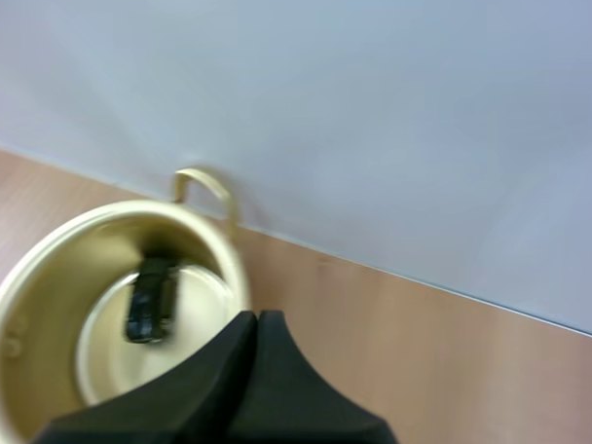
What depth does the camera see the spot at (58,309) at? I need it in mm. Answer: About 264 millimeters.
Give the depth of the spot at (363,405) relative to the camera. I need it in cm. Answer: About 24.8 centimeters.
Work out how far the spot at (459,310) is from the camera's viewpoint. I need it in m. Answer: About 0.267 meters.
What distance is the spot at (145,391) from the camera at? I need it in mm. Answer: About 64 millimeters.
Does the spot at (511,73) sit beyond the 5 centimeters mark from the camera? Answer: Yes.
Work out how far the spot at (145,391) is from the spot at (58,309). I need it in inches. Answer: About 9.7 inches.
